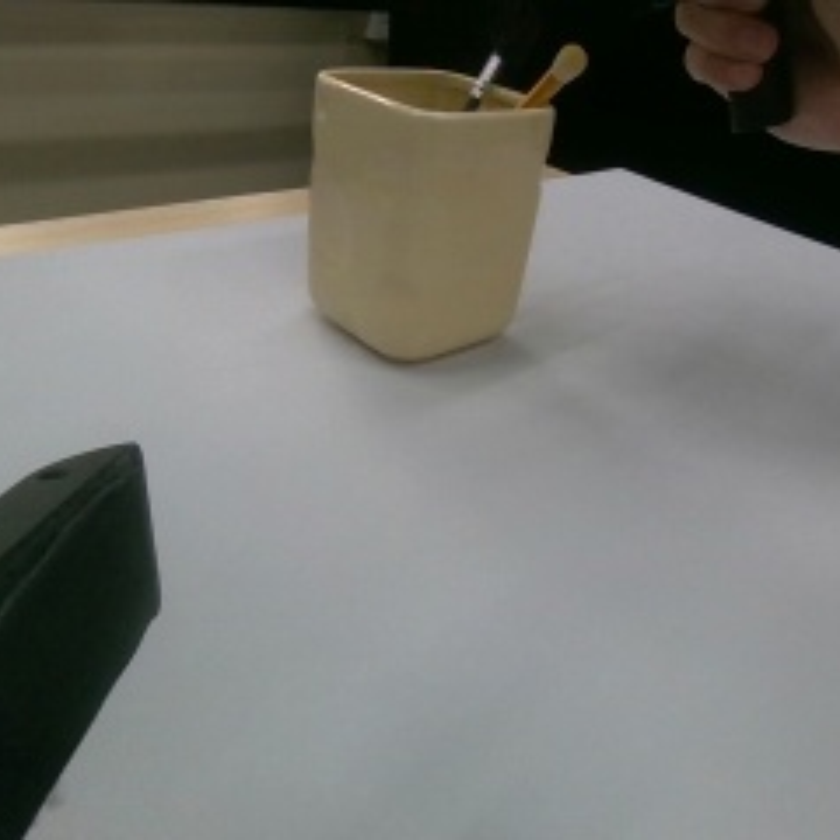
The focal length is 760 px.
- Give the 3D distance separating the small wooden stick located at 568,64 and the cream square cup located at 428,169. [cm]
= 8.0
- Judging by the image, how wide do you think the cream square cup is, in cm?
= 9.9
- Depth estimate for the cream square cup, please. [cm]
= 28.9
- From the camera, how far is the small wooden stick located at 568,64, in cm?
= 31.1
